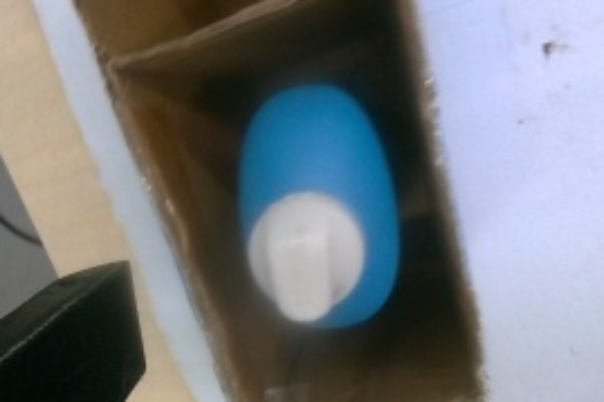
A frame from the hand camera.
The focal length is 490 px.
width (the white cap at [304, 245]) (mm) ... 31
